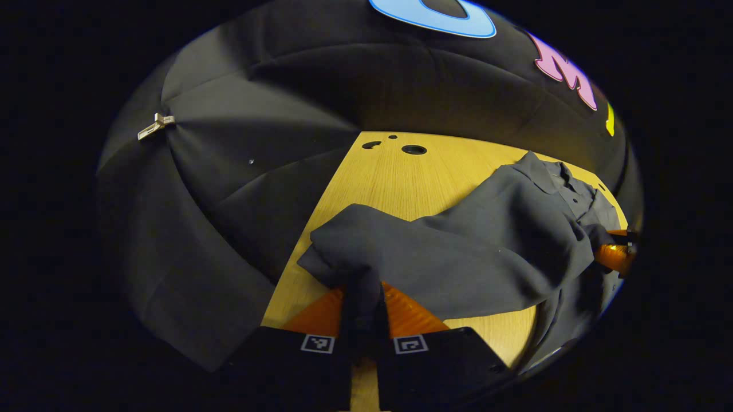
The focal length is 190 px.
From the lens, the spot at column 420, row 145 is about 38 centimeters away.
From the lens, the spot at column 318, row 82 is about 32 centimeters away.
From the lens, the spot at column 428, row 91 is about 32 centimeters away.
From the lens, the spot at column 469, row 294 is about 11 centimeters away.
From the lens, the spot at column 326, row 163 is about 48 centimeters away.
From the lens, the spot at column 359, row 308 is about 9 centimeters away.
